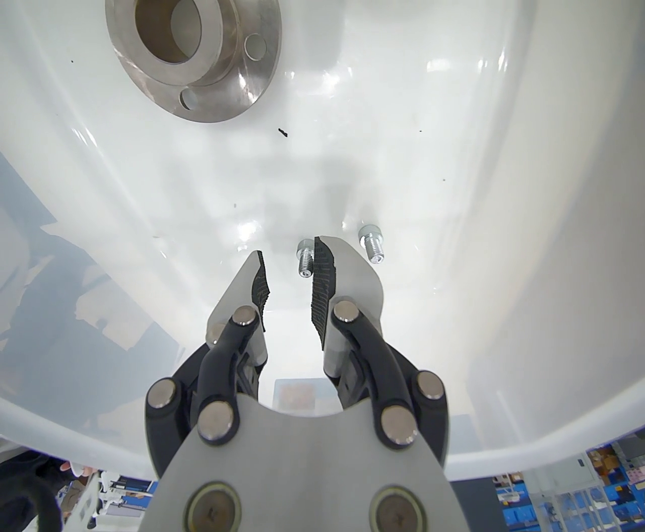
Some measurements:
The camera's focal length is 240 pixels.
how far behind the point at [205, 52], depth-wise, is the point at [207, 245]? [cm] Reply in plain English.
7.9 cm, approximately.
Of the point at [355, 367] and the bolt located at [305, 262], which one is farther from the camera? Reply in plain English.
The bolt located at [305, 262] is farther.
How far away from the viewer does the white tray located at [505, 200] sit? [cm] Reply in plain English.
The white tray located at [505, 200] sits about 11.7 cm away.
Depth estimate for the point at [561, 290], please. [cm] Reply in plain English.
I'd estimate 13.4 cm.
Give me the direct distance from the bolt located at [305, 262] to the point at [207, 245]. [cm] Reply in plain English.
Roughly 5.9 cm.
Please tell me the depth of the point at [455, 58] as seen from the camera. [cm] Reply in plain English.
Depth: 8.0 cm.
